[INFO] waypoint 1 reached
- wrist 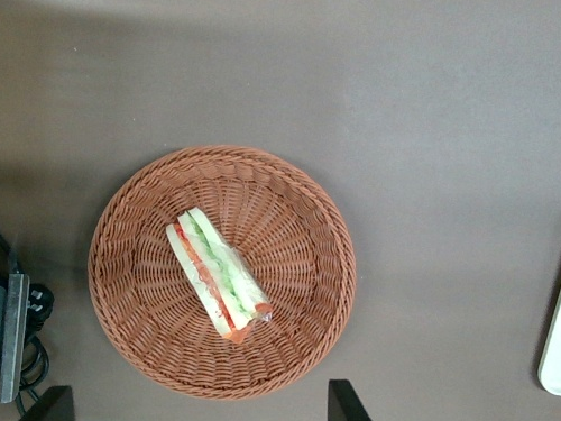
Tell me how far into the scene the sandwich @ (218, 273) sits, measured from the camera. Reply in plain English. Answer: The sandwich @ (218, 273) sits about 442 millimetres away.
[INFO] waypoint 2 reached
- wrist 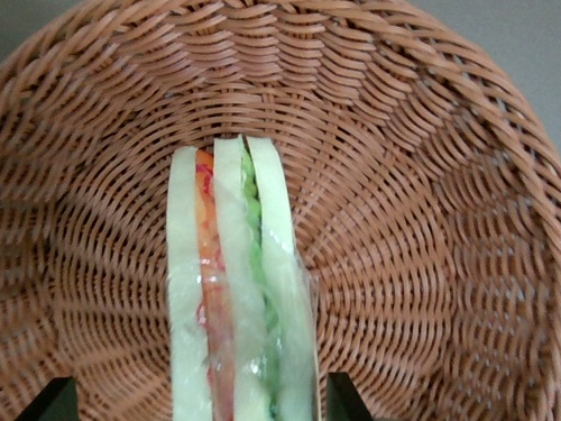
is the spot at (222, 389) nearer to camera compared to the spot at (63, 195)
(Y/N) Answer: Y.
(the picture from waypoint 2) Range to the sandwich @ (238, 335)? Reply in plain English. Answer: The sandwich @ (238, 335) sits about 153 millimetres away.
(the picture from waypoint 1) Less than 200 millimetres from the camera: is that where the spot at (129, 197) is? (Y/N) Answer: N.
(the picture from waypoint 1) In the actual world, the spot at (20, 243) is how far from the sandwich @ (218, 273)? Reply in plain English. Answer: I get 260 millimetres.
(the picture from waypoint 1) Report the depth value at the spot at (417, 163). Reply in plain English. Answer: Maybe 520 millimetres.
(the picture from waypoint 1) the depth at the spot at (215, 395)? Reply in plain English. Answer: About 503 millimetres from the camera.
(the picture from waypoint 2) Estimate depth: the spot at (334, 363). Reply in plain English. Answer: The camera is 231 millimetres from the spot at (334, 363).
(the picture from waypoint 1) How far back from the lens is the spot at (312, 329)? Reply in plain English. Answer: Estimated at 510 millimetres.
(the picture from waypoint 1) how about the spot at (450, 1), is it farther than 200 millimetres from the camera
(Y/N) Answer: Y.
